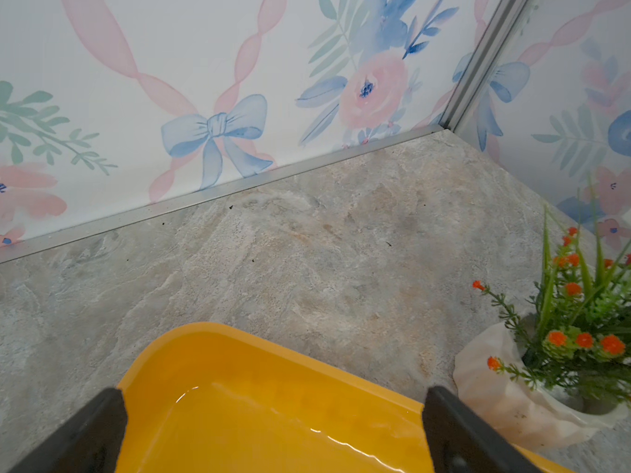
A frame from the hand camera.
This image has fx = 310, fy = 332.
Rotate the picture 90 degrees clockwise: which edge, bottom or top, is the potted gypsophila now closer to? bottom
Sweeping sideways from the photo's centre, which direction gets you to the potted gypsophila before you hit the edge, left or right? right
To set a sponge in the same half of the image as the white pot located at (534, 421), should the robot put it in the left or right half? right
